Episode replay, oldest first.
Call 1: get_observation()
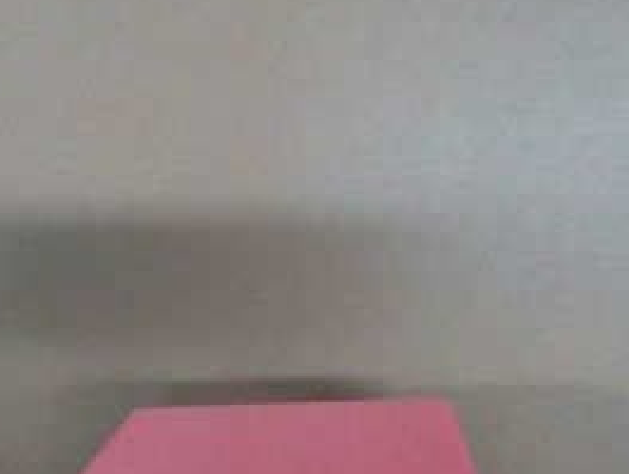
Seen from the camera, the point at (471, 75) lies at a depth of 21.3 centimeters.
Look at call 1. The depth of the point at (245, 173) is 21.7 centimeters.
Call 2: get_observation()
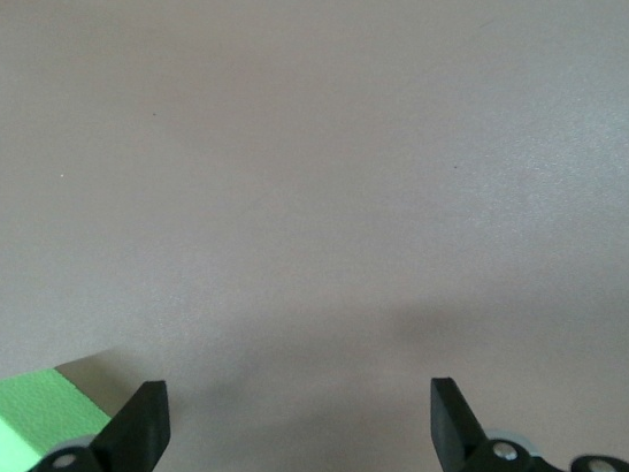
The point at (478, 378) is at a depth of 24.3 centimeters.
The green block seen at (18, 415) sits 25.1 centimeters from the camera.
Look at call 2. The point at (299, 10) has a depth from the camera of 27.7 centimeters.
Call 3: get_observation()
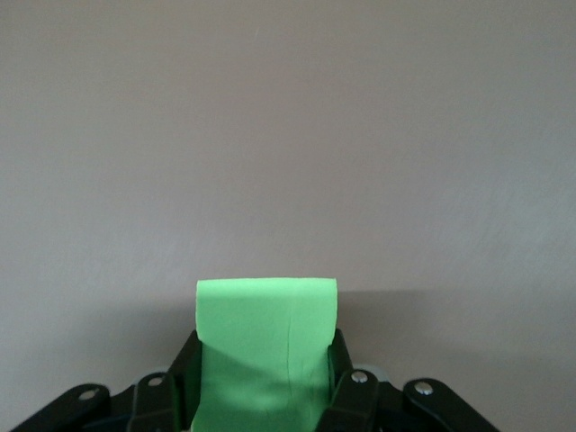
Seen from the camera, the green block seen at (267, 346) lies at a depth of 13.9 centimeters.
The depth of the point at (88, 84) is 30.2 centimeters.
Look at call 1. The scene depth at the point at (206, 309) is 21.9 centimeters.
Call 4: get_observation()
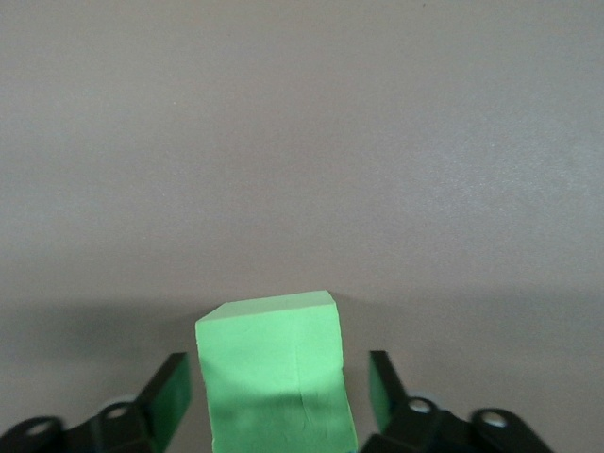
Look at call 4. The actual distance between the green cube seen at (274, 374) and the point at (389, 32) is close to 19.8 centimeters.
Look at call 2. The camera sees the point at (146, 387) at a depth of 14.4 centimeters.
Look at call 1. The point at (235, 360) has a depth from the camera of 21.9 centimeters.
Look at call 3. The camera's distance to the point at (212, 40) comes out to 27.4 centimeters.
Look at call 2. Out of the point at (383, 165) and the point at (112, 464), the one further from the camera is the point at (383, 165).
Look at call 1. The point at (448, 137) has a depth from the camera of 21.3 centimeters.
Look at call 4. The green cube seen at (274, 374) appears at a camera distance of 14.5 centimeters.
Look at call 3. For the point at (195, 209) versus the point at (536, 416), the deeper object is the point at (195, 209).
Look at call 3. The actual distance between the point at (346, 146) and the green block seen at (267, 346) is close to 14.3 centimeters.
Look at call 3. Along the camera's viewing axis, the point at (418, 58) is 22.8 centimeters out.
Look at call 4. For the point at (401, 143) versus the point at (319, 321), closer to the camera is the point at (319, 321).
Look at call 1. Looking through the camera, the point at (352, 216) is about 21.6 centimeters away.
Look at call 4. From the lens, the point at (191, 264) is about 21.3 centimeters away.
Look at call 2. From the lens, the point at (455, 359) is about 24.6 centimeters away.
